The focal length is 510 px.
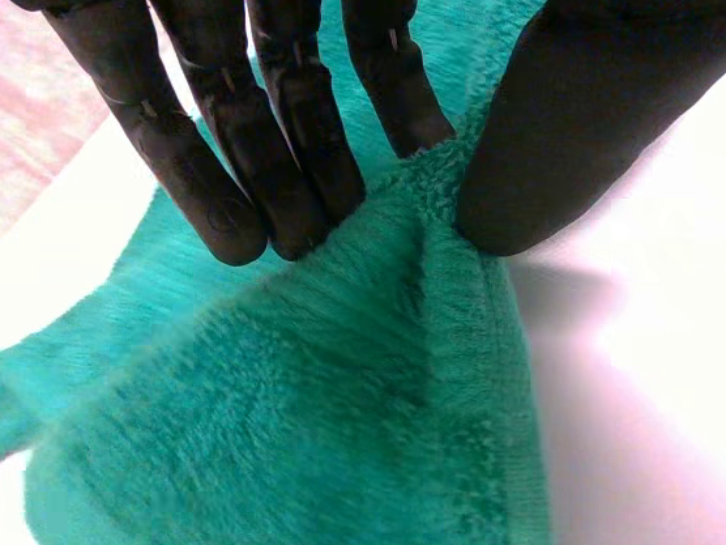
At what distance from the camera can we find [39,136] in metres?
0.561

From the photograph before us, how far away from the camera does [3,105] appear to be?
0.533 metres

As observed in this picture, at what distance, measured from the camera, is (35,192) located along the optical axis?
22.25 inches

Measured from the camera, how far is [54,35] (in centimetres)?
55.9

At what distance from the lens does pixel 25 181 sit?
0.557 metres

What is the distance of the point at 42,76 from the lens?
1.823ft

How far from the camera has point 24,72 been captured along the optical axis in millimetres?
543

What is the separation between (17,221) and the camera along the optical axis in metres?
0.554
